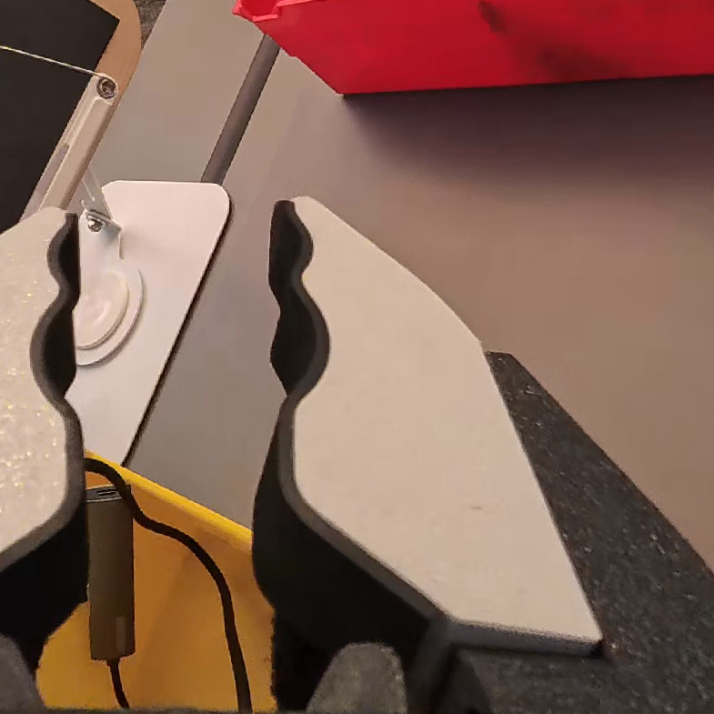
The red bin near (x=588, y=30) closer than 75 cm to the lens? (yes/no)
yes

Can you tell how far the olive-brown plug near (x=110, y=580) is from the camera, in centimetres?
The estimated depth of the olive-brown plug near (x=110, y=580) from the camera is 33.2 cm.

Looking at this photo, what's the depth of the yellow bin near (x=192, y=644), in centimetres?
The yellow bin near (x=192, y=644) sits 39.1 cm from the camera.

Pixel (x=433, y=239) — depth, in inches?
The z-distance from the camera to pixel (x=433, y=239) is 16.3 in.

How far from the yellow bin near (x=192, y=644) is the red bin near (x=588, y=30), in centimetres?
The real-world distance between the red bin near (x=588, y=30) and the yellow bin near (x=192, y=644) is approximately 35.6 cm.

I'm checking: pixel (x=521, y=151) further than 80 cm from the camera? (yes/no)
no

